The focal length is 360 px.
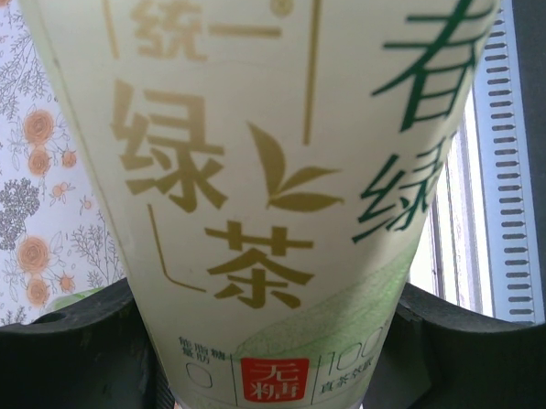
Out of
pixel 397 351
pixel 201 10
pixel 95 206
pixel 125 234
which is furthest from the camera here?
pixel 95 206

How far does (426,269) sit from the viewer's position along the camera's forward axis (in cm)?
33.5

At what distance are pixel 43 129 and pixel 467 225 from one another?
1.513 ft

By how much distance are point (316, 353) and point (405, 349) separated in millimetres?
26

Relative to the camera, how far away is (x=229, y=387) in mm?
73

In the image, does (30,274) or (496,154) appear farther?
(30,274)

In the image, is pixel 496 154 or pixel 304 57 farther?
pixel 496 154

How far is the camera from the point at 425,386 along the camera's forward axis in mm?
74

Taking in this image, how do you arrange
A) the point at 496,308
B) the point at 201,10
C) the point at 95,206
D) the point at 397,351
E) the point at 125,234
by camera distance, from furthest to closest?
the point at 95,206
the point at 496,308
the point at 397,351
the point at 125,234
the point at 201,10

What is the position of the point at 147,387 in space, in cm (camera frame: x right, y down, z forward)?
(-3.2, 4.7, 9.0)

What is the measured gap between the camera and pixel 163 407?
100mm

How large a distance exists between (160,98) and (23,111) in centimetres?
47.1

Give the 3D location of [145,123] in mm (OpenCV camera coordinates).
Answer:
(-16, -10, 45)

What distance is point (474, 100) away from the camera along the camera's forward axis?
13.32 inches

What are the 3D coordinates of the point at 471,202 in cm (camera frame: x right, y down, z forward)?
(18.2, -0.2, 33.3)

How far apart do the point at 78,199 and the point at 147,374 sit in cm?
35.8

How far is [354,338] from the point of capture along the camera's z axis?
2.79 inches

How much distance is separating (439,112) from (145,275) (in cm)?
5.4

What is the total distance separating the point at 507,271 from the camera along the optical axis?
325 millimetres

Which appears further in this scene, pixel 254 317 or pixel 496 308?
pixel 496 308

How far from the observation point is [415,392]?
0.079 meters

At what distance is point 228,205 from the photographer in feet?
0.160
